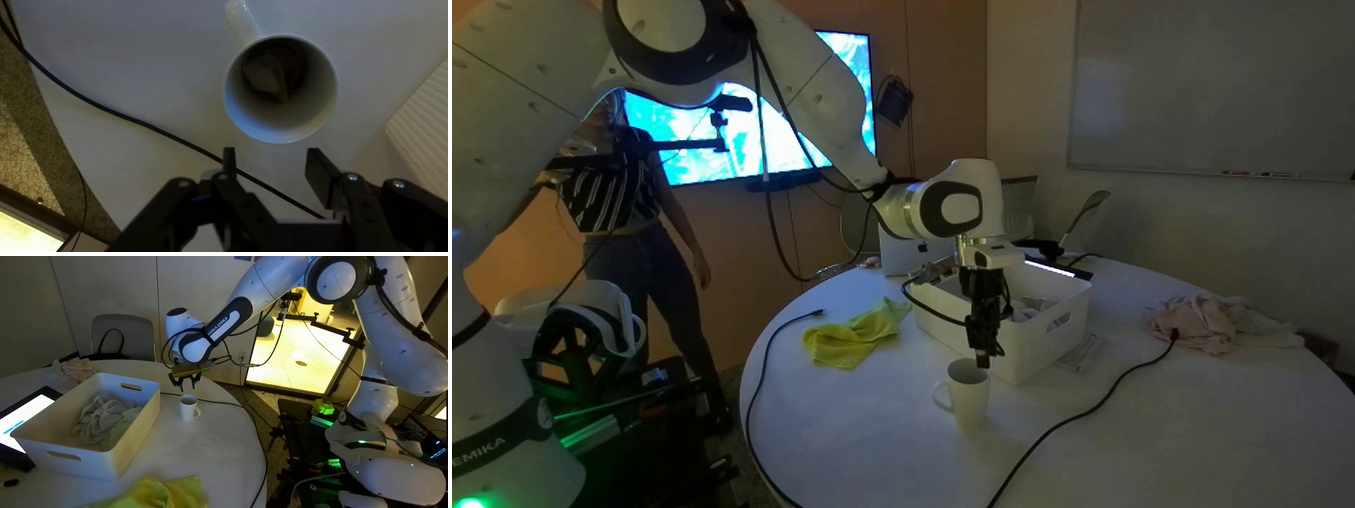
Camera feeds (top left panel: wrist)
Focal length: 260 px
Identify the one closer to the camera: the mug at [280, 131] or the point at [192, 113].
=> the mug at [280, 131]
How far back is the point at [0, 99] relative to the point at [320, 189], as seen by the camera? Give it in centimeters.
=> 113.5 cm
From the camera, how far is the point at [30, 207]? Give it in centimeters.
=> 155.3 cm
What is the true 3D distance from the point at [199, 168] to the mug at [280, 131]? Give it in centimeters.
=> 17.8 cm
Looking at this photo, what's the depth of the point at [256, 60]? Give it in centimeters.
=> 25.2 cm
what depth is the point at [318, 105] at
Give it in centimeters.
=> 20.4 cm
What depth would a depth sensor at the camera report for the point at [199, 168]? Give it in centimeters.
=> 35.5 cm
